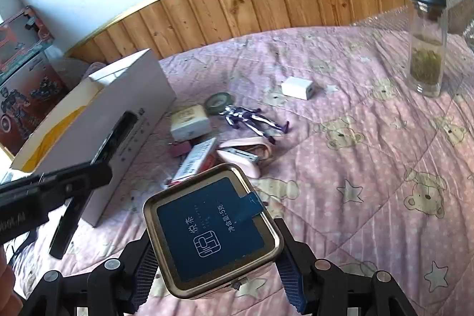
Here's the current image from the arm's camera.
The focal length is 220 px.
With col = int(2 * x / width), which index would the box at (43,92) get, column 0 or column 1?
column 0
Relative to the box at (43,92), is steering to the right a move away from or toward it?
away from
